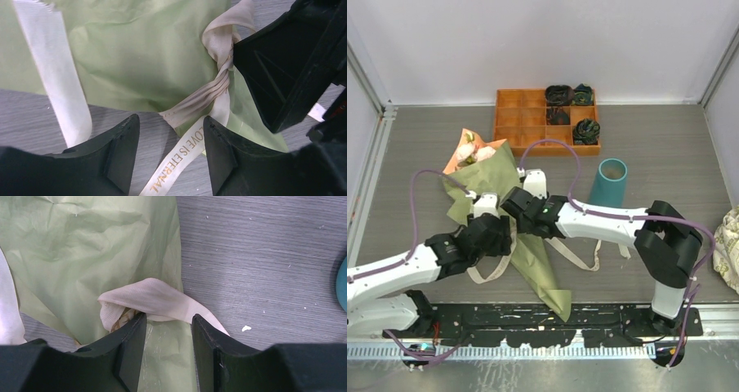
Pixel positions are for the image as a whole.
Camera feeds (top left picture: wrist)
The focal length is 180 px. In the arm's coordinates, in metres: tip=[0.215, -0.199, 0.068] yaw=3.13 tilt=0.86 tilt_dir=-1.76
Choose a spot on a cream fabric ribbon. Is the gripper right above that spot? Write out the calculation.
Cream fabric ribbon: at (211, 92)
Spot straight below the gripper: (168, 118)
Offset right in the image ≈ 0.033 m
Offset up in the image ≈ 0.023 m
Image right, in the arm's axes = (cos(yaw), sin(yaw)) = (cos(3.13), sin(3.13)) = (-1.000, 0.012)
Image up, in the arm's axes = (-sin(yaw), cos(yaw)) = (-0.012, -1.000)
Move = offset right * image right + offset up * image up = 0.033 * (-1.000, 0.012) + 0.023 * (-0.012, -1.000) = (-0.033, -0.023) m
New position = tip + move = (0.215, -0.199) + (-0.033, -0.023) = (0.182, -0.222) m
Distance to move = sqrt((-0.033)^2 + (-0.023)^2) = 0.040 m
Lined up (within 0.02 m)? 0.040 >= 0.02, so no
